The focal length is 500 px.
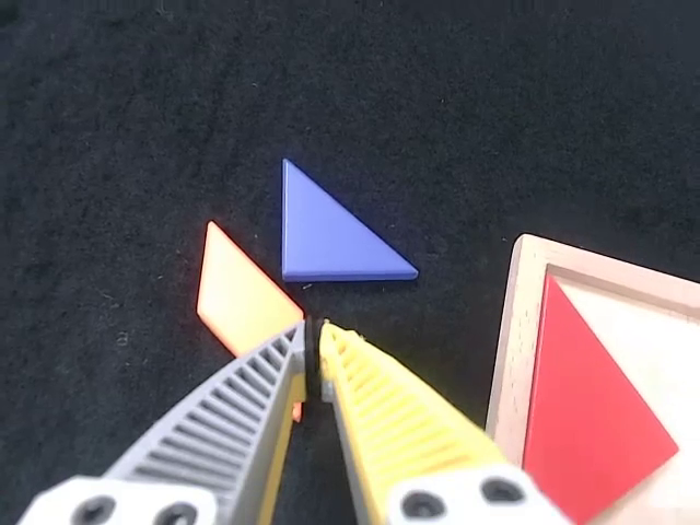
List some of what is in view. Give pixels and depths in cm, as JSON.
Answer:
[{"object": "wooden tray", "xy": [505, 340], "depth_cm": 17.6}, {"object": "red triangle", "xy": [591, 406], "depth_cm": 16.6}, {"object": "black counter", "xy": [111, 109], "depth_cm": 20.9}, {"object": "blue triangle", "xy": [329, 234], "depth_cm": 18.6}]

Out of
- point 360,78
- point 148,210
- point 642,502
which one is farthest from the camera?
point 360,78

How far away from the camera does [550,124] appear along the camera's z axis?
0.217 meters

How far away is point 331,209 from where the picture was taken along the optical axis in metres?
0.190

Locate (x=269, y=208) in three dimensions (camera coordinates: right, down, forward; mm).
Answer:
(-27, -19, 196)

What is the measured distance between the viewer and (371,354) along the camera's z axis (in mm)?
121

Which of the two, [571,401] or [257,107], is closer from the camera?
[571,401]

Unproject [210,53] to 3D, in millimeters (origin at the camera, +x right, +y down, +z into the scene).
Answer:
(-57, -91, 223)

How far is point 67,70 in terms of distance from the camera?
21.5cm

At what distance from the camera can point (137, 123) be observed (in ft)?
0.681

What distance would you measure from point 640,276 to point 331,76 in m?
0.150

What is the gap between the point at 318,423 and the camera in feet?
0.541

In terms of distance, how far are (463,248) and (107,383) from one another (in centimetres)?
13.6

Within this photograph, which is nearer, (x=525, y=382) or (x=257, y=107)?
(x=525, y=382)

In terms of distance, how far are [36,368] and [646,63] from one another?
283mm

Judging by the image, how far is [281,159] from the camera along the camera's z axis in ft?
0.671

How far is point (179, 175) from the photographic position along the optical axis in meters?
0.199

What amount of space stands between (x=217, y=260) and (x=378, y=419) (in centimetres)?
9.7
